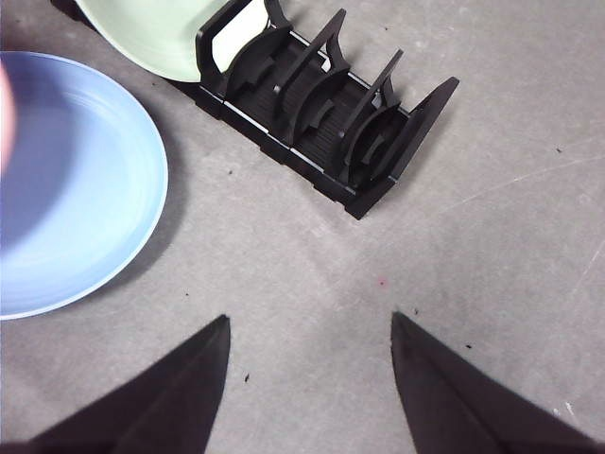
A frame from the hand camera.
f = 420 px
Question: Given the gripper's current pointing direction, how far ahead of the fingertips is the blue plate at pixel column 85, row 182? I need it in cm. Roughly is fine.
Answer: 21 cm forward.

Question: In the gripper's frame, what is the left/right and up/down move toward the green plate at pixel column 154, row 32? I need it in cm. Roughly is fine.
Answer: The gripper should go 12 cm to the left and 9 cm up.

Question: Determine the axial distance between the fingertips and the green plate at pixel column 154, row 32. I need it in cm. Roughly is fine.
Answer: 26 cm.

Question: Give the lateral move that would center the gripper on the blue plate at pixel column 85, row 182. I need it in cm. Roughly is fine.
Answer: 17 cm to the left, roughly.

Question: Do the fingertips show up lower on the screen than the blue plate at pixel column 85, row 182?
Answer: Yes.

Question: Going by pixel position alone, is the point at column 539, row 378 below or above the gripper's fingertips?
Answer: In the photo, the point at column 539, row 378 is below the gripper's fingertips.

